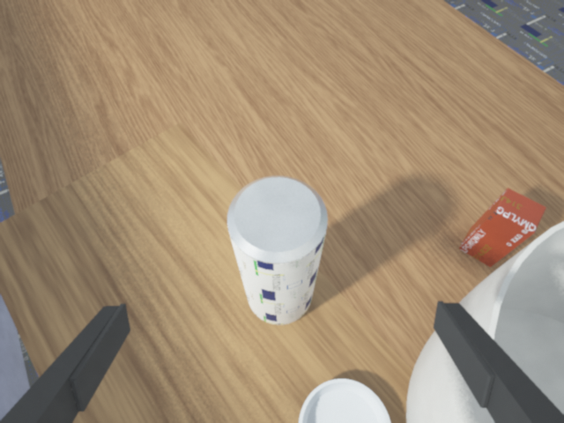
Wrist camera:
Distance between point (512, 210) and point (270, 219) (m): 0.19
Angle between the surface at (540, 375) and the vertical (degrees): 90
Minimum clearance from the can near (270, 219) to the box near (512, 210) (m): 0.14
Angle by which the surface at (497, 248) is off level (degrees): 90
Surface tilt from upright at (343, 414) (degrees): 90
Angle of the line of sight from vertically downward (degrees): 30
